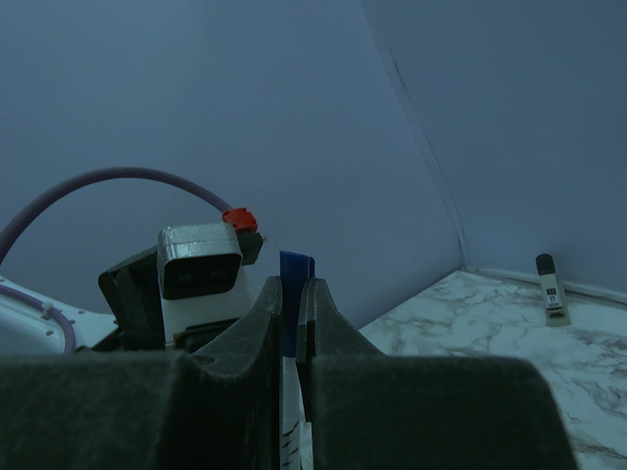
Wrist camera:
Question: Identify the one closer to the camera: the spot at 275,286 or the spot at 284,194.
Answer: spot at 275,286

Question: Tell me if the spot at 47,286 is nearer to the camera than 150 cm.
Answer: Yes

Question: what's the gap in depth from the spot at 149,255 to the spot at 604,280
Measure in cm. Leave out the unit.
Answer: 35.5

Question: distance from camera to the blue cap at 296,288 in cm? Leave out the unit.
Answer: 13.4

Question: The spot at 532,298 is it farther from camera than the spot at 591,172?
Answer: Yes

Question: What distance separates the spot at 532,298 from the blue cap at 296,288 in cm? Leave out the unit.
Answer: 68.6

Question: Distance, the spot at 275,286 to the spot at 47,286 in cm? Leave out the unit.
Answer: 68.6

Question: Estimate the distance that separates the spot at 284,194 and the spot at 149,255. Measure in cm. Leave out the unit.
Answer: 52.3

